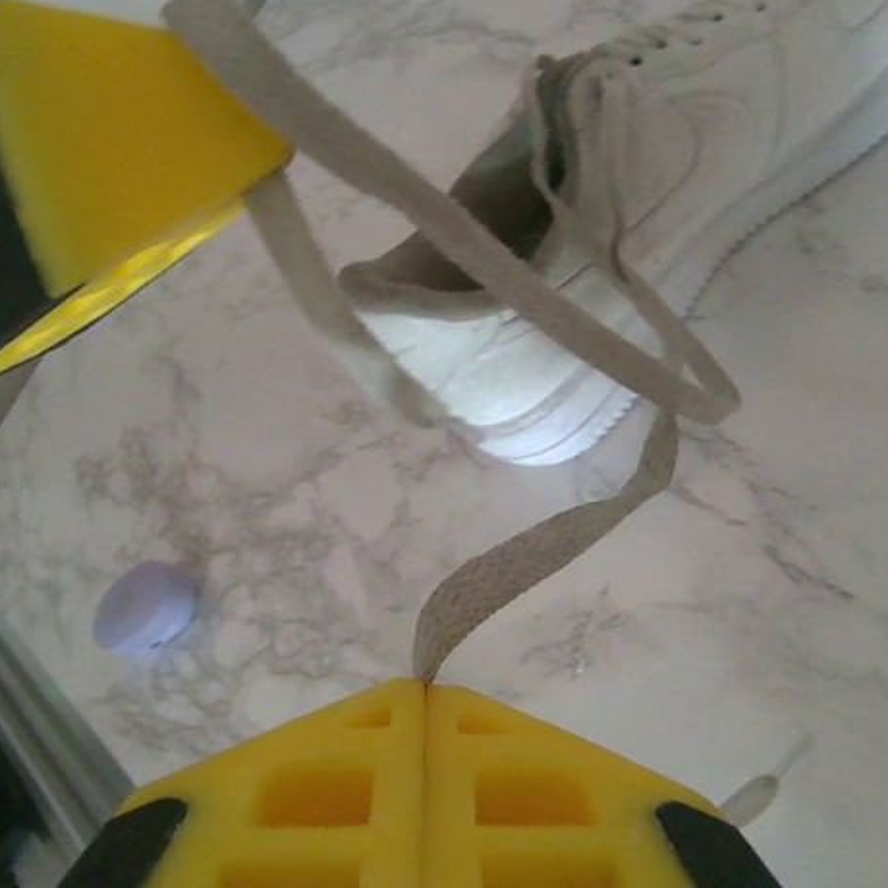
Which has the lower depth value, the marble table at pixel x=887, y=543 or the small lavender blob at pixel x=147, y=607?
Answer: the marble table
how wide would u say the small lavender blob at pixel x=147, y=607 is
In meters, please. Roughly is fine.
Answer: 0.06 meters
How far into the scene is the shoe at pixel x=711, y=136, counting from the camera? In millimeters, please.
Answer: 254 millimeters
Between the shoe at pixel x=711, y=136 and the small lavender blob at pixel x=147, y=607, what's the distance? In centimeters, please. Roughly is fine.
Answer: 33 centimeters
